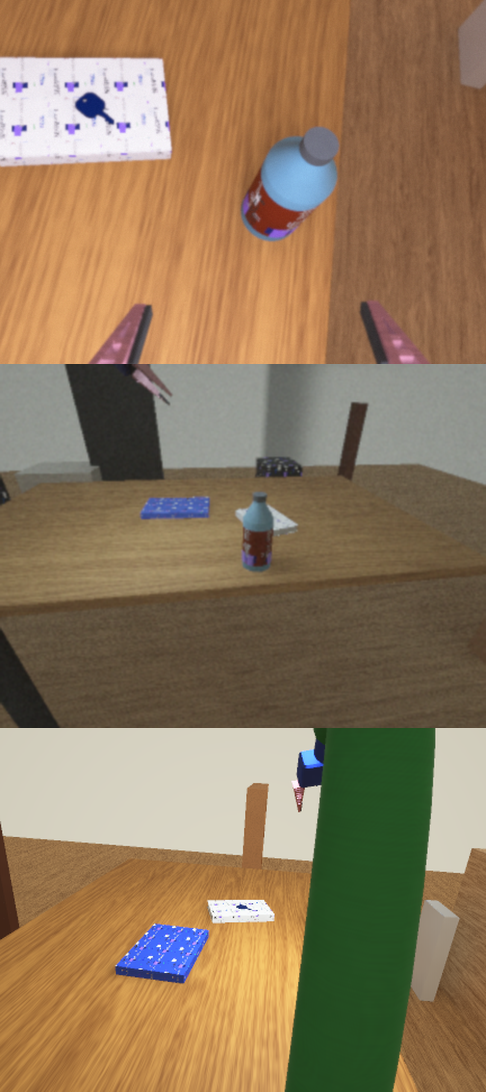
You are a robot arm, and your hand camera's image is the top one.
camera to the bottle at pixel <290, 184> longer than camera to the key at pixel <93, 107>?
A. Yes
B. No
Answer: B. No
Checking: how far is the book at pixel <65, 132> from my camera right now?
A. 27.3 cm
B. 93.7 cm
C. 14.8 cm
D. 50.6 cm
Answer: D. 50.6 cm
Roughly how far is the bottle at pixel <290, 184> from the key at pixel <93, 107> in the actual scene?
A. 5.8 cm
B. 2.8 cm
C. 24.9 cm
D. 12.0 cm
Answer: C. 24.9 cm
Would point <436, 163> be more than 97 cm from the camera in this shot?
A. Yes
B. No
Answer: A. Yes
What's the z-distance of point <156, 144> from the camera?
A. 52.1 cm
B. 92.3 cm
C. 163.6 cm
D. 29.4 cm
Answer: A. 52.1 cm
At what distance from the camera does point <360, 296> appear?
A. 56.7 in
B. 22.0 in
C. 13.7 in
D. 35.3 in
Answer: A. 56.7 in
